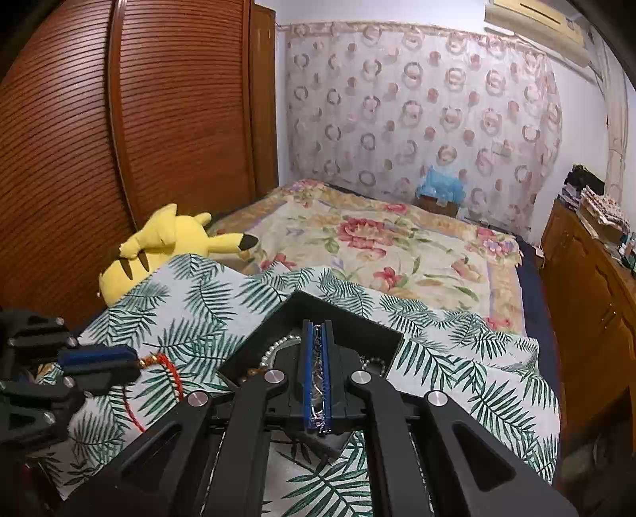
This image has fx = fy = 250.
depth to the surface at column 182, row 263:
0.410 meters
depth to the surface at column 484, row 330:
0.431 meters
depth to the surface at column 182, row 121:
0.764 meters
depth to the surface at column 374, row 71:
1.377 meters
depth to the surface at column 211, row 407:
0.063 meters
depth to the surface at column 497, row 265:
0.865 meters
